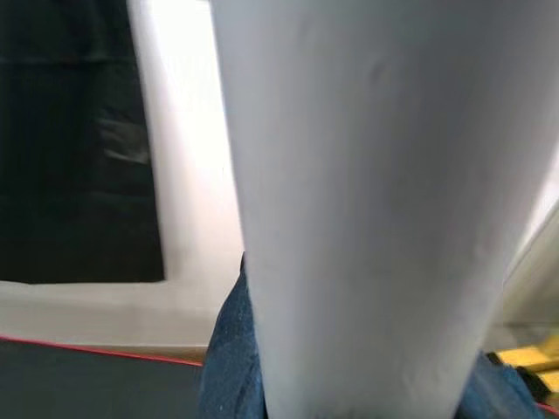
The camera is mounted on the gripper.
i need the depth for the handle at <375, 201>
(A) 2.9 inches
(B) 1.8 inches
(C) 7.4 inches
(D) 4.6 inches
B
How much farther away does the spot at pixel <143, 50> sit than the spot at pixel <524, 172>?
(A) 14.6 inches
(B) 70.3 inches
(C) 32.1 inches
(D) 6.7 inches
A
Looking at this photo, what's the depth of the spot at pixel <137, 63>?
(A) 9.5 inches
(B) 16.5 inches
B
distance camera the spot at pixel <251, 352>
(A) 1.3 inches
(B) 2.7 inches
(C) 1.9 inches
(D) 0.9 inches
B
